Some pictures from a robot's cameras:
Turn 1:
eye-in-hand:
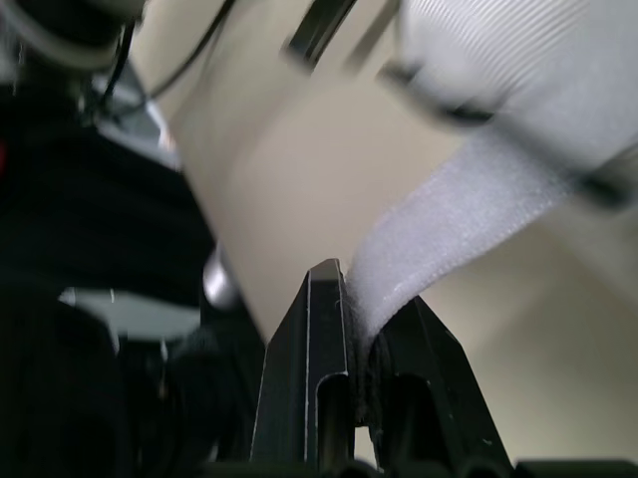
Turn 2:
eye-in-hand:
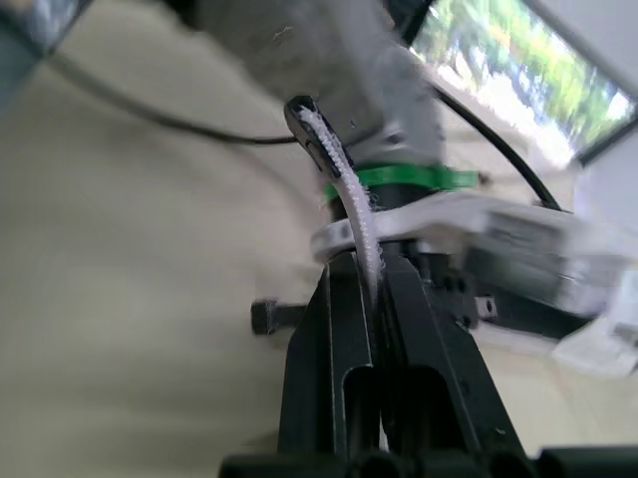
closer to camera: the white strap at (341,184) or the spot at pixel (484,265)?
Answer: The white strap at (341,184), it seems.
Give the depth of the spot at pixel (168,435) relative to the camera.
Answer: Roughly 13.1 centimeters from the viewpoint.
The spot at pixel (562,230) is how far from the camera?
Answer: Around 9.6 centimeters.
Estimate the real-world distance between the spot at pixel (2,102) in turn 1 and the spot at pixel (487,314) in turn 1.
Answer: Straight line: 27.2 centimeters.
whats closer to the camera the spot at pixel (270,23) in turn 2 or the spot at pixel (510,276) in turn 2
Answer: Looks like the spot at pixel (510,276) in turn 2.
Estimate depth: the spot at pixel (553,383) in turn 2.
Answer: It's 26.9 centimeters away.
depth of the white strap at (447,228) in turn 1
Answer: About 6.8 centimeters.
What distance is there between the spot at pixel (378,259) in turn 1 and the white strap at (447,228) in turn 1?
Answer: It's about 1.4 centimeters.
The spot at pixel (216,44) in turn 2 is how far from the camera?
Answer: Roughly 16.1 centimeters.
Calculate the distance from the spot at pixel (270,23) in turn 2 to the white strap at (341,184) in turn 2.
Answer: 9.6 centimeters
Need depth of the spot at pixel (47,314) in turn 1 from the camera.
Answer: I'd estimate 18.9 centimeters.
